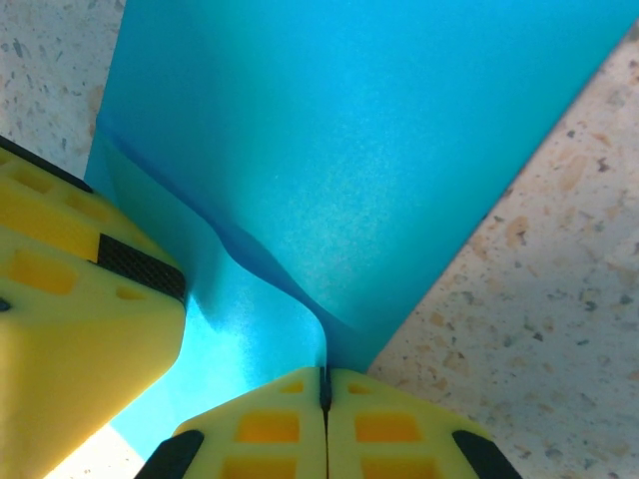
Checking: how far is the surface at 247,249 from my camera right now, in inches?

The camera is 3.7 inches from the surface at 247,249.

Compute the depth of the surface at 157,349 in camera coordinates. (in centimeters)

It's about 7.8 centimeters away.

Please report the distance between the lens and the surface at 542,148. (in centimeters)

6.6 centimeters, roughly.

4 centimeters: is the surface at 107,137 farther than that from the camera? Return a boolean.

true

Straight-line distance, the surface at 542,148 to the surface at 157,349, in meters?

Around 0.081 meters, point to point.

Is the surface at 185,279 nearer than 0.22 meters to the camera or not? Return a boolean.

true

